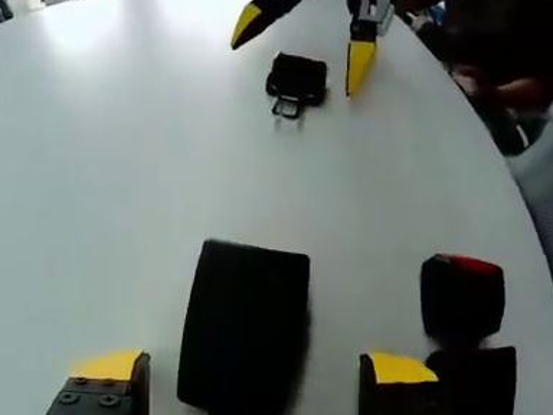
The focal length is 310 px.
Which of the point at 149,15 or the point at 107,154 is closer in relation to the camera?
the point at 107,154

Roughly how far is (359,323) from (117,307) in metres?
0.13

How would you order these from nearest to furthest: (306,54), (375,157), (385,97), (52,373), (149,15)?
(52,373) < (375,157) < (385,97) < (306,54) < (149,15)

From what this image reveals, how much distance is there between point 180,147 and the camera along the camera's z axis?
0.21m

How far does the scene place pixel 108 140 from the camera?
20.5 centimetres

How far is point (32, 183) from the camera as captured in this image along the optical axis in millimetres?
174

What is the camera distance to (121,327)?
5.18 inches

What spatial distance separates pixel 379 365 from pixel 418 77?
0.34 meters

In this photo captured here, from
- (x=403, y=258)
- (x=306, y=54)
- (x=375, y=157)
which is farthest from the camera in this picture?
(x=306, y=54)

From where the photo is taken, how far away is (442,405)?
65mm

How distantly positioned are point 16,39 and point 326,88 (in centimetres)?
57.3

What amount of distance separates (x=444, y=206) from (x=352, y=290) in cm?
10.6

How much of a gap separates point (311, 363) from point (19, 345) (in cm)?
16.0

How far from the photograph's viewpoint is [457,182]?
223 mm

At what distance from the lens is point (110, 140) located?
0.673ft

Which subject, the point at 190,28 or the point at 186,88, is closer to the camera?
the point at 186,88

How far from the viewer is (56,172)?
18.2 cm

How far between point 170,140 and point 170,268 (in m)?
0.10

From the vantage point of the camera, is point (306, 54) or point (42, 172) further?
point (306, 54)

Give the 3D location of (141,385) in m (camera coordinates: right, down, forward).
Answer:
(-0.046, 0.063, 0.087)

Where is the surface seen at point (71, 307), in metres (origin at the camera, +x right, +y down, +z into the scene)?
(-0.110, 0.054, 0.132)

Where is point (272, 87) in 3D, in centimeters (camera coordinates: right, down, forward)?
(-0.2, -9.7, 23.5)

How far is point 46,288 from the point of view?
5.28 inches
